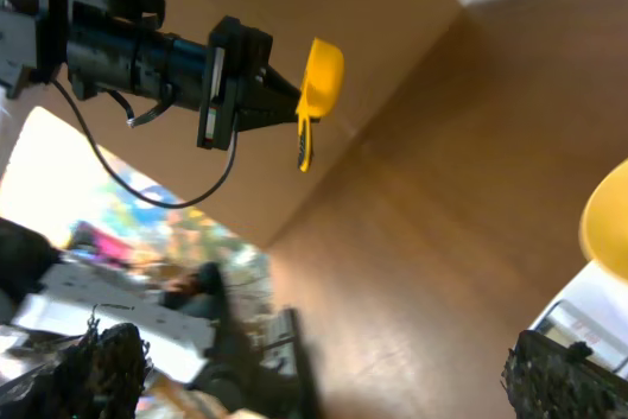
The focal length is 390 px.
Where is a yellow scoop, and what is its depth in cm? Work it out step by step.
Location: (325, 68)
Opposite edges: (299, 102), (330, 109)
Span in pixels = √((330 − 299)² + (109 − 102)²) = 32 px
True span ≈ 2.7 cm
Distance from the camera = focal length × true span ÷ span in pixels = 390 × 2.7 ÷ 32 = 32.9 cm
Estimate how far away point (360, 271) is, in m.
0.632
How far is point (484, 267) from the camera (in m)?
0.439
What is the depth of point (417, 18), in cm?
93.2
